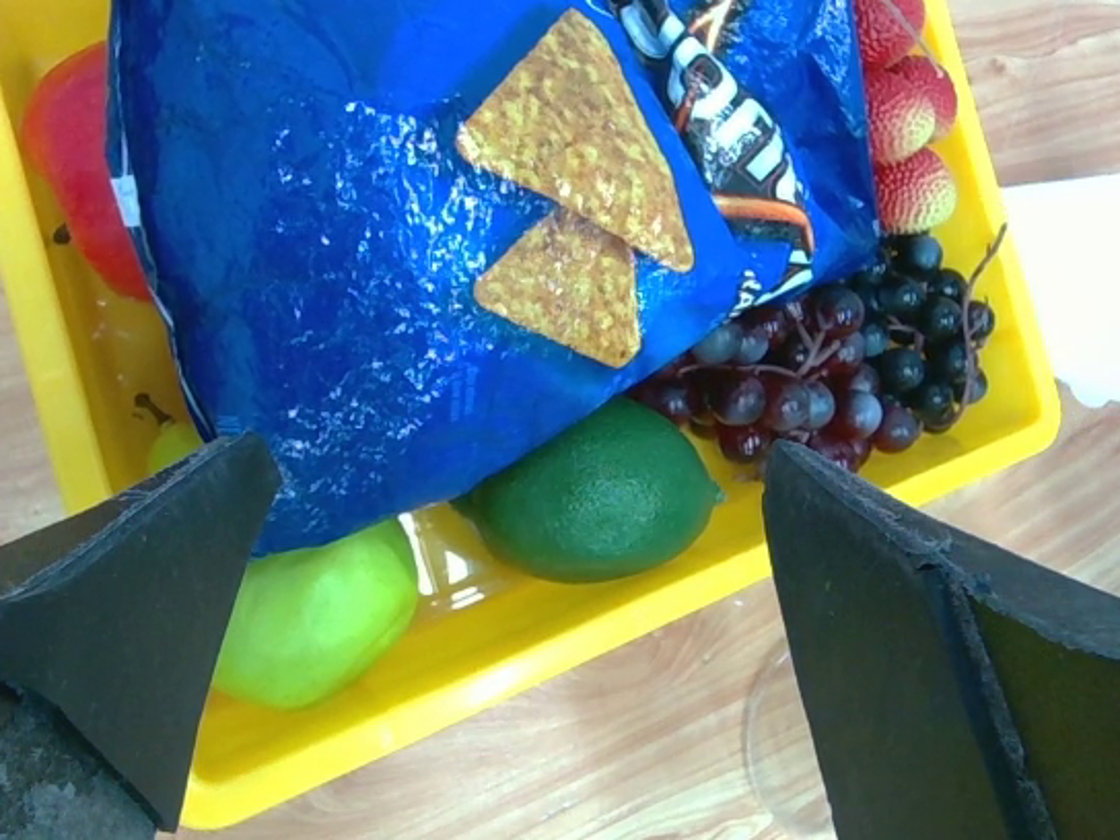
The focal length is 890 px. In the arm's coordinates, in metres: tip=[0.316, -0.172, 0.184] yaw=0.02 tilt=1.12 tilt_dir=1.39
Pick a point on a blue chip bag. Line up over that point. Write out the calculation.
Blue chip bag: at (488, 151)
Going straight down, the gripper lands at: (384, 478)
Error right in the picture ~ 0.014 m
Error up in the picture ~ 0.077 m
Picture right, in the arm's axes = (cos(yaw), sin(yaw)) = (cos(0.02), sin(0.02)) = (1.000, 0.020)
Picture up, in the arm's axes = (-sin(yaw), cos(yaw)) = (-0.020, 1.000)
Move = error right * picture right + error up * picture up = 0.014 * (1.000, 0.020) + 0.077 * (-0.020, 1.000) = (0.012, 0.077) m
New position = tip + move = (0.316, -0.172) + (0.012, 0.077) = (0.328, -0.095) m
Distance to move = sqrt(0.012**2 + 0.077**2) = 0.078 m
Lined up before the move (within 0.02 m)? 0.078 >= 0.02, so no
